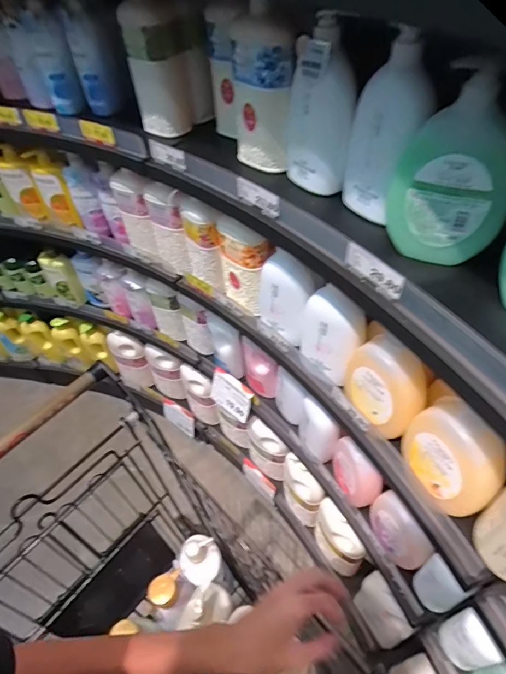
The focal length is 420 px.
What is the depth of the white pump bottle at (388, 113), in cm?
54.7
